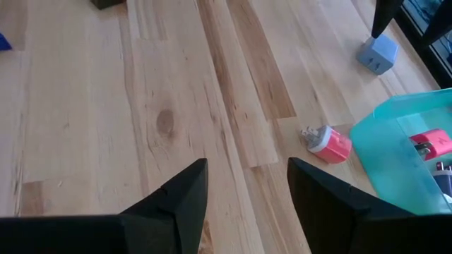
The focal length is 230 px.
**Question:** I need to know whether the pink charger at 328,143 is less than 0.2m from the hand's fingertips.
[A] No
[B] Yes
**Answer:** B

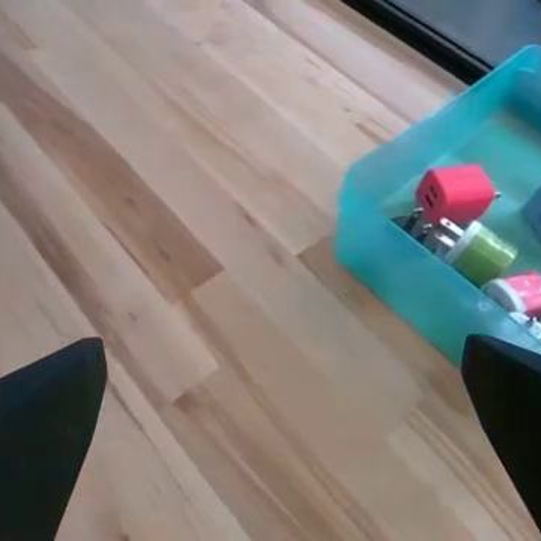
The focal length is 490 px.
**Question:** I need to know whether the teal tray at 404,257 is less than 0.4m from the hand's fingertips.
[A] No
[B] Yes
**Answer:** B

